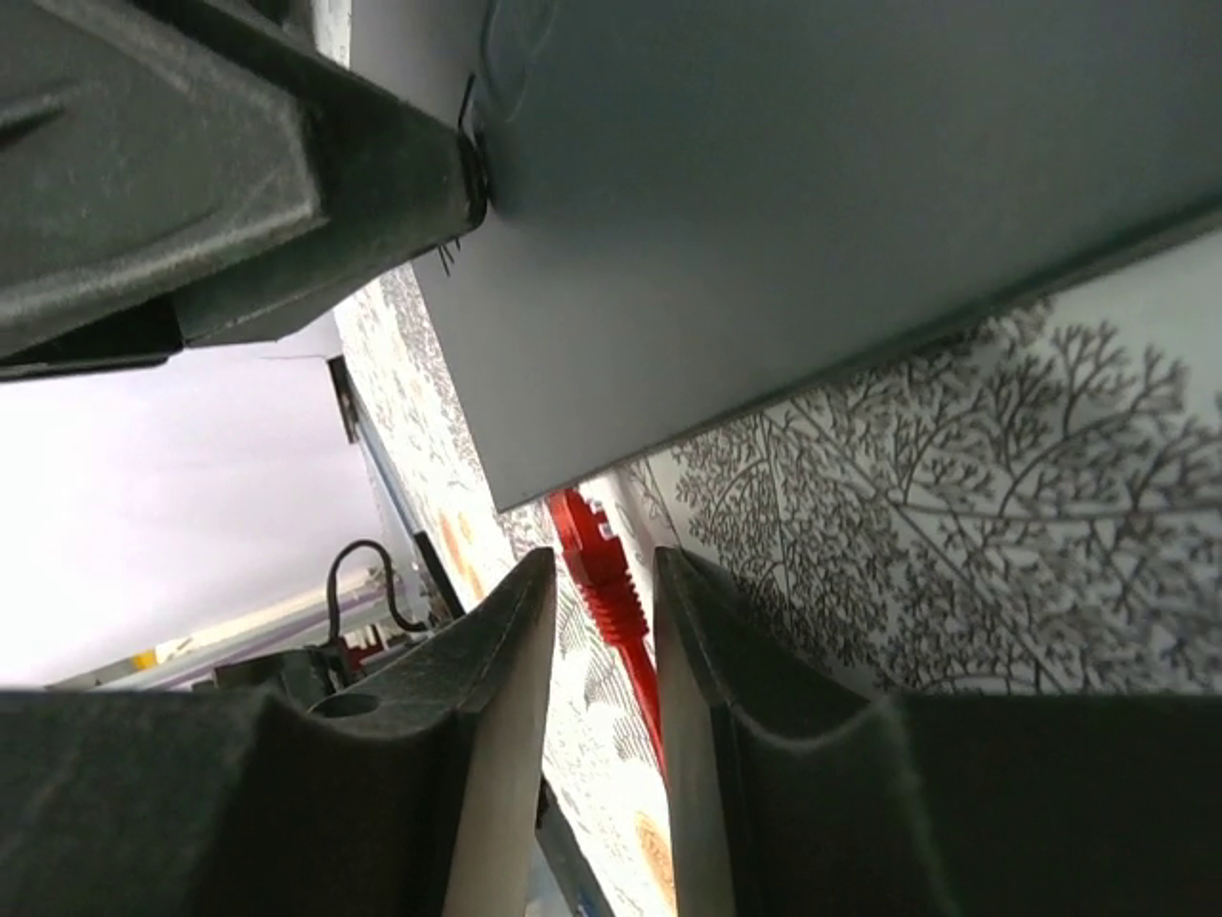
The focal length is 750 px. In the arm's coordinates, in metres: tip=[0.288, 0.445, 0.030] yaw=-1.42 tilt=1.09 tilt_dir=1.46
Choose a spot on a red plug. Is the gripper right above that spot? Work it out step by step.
Red plug: pixel (596, 562)
Going straight down, the gripper lands at: (659, 543)
Offset right in the picture ≈ -0.005 m
Offset up in the picture ≈ -0.005 m
Picture right, in the arm's axes = (cos(yaw), sin(yaw)) = (cos(-1.42), sin(-1.42)) = (0.150, -0.989)
Picture up, in the arm's axes = (-sin(yaw), cos(yaw)) = (0.989, 0.150)
Move = offset right × picture right + offset up × picture up = -0.005 × (0.150, -0.989) + (-0.005) × (0.989, 0.150) = (-0.006, 0.004) m
Goal = tip + move = (0.288, 0.445) + (-0.006, 0.004) = (0.282, 0.449) m
Distance to move = √((-0.006)² + 0.004²) = 0.007 m
Lined up (within 0.02 m)? 0.007 < 0.02, so yes
